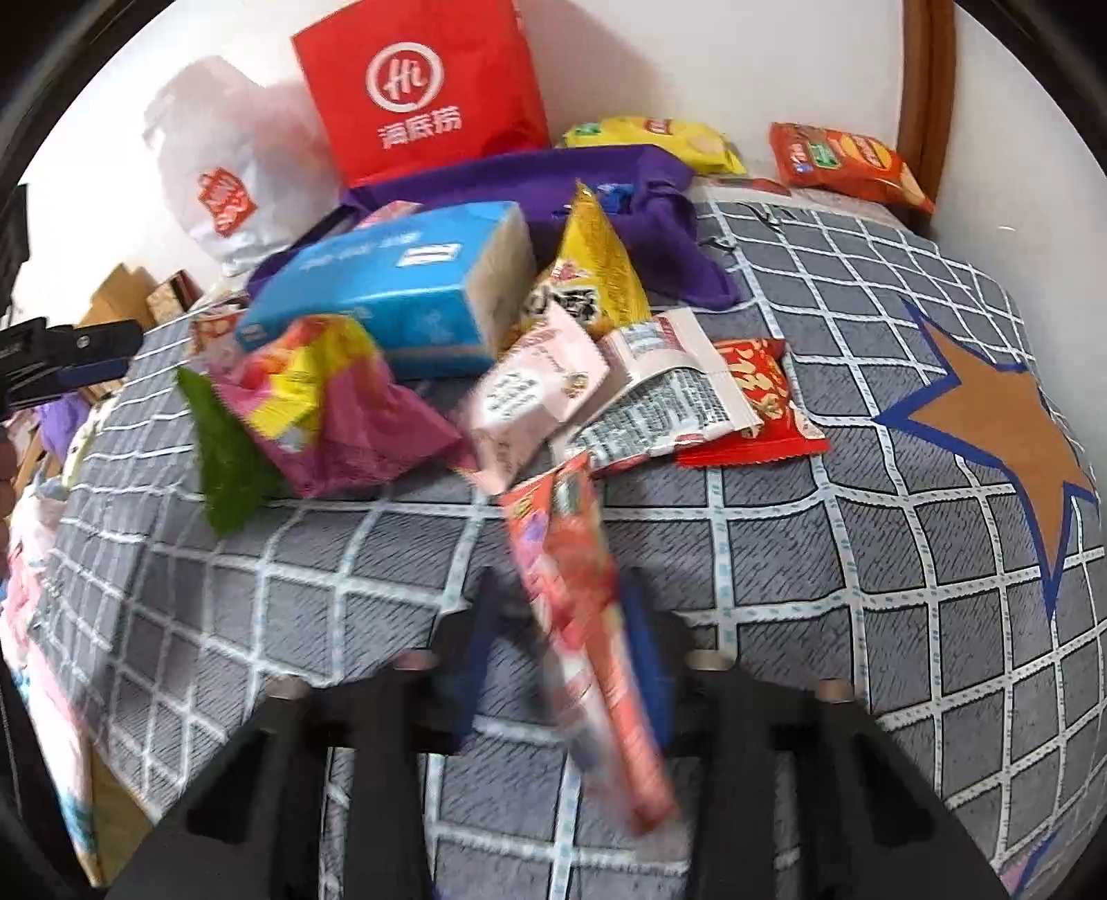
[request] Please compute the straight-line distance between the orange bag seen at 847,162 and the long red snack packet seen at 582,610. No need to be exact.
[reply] 50 centimetres
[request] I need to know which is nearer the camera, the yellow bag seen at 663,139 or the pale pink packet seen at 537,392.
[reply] The pale pink packet
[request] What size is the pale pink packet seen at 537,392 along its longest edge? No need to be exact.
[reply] 6 centimetres
